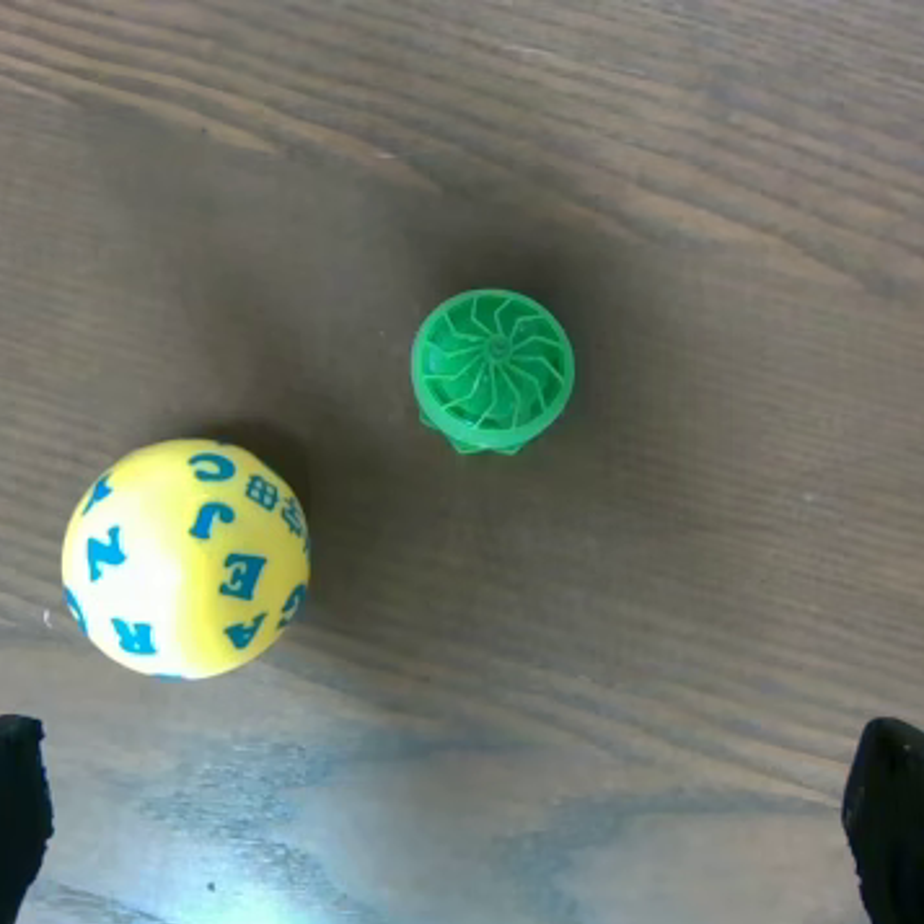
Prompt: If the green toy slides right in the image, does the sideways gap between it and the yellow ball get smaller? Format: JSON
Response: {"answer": "no"}

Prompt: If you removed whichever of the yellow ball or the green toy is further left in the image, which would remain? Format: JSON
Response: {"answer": "the green toy"}

